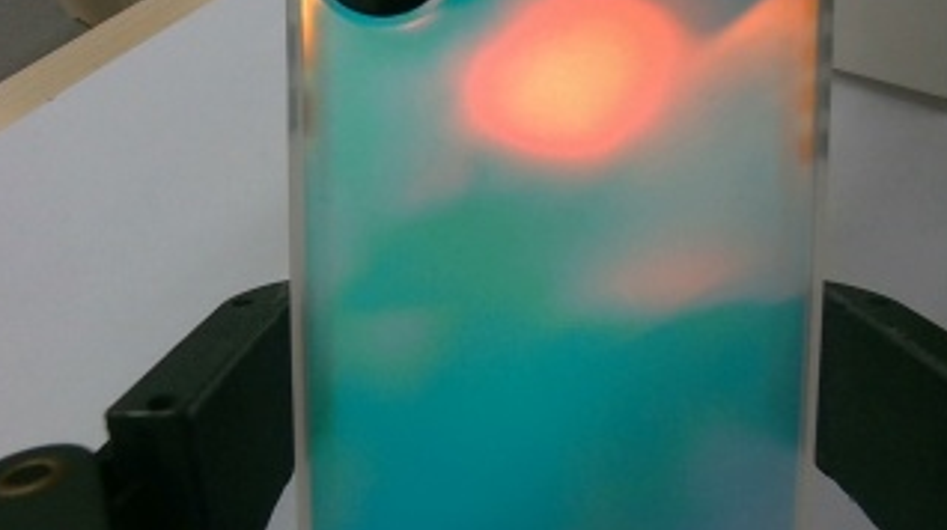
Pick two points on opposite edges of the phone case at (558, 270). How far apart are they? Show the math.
Physical size ≈ 6.1 cm
Endpoints: (293, 270), (811, 270)
Apparent size = 811 - 293 = 518 px
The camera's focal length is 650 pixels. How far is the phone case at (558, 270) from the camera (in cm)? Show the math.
Distance from the camera = focal length · physical size / apparent size = 650 · 6.1 / 518 = 7.7 cm
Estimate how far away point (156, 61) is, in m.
0.344
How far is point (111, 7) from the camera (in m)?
1.608
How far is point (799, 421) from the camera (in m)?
0.080
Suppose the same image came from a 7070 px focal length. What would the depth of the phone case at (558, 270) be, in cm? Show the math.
Distance from the camera = focal length · physical size / apparent size = 7070 · 6.1 / 518 = 83.3 cm
